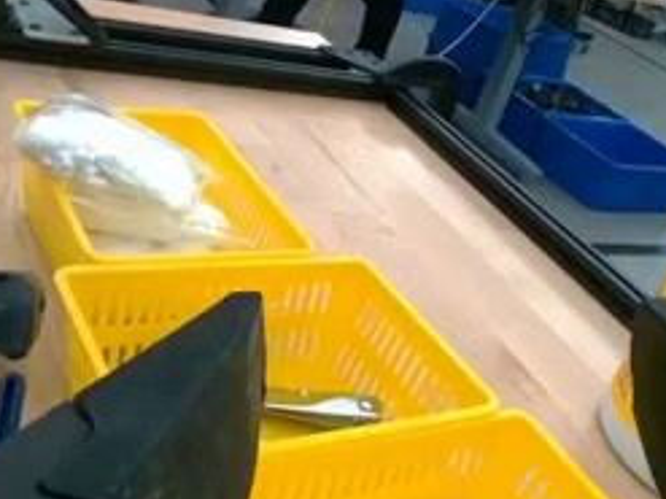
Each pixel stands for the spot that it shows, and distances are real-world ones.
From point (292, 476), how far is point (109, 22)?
532 mm

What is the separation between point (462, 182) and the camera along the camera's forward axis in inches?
28.07

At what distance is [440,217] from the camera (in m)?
0.641

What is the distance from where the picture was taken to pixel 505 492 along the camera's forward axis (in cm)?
35.0

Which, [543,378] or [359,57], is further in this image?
[359,57]

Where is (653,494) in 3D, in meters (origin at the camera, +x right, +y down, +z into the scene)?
(0.156, 0.118, 0.432)

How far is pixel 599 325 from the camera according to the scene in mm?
567

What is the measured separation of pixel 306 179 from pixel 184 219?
22.6 cm

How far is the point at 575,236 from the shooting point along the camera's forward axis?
635 millimetres

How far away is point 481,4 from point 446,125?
2996 mm

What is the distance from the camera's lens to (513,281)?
58.6 centimetres

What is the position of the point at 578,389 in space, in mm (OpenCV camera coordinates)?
(137, 77, 493)

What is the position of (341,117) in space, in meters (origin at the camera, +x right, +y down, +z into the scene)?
(0.008, -0.116, 0.762)

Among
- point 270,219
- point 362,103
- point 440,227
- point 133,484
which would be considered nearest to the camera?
point 133,484

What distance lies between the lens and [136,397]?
0.252 feet

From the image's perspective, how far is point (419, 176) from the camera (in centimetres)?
69.7

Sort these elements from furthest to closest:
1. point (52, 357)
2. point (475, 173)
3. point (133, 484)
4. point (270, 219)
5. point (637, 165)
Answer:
point (637, 165), point (475, 173), point (270, 219), point (52, 357), point (133, 484)

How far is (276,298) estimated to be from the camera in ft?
1.327

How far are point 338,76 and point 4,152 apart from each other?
356 mm

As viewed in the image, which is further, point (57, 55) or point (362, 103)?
point (362, 103)

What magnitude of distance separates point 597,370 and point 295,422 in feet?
0.699

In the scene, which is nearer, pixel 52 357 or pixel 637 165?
pixel 52 357

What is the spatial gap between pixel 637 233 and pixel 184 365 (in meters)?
3.378
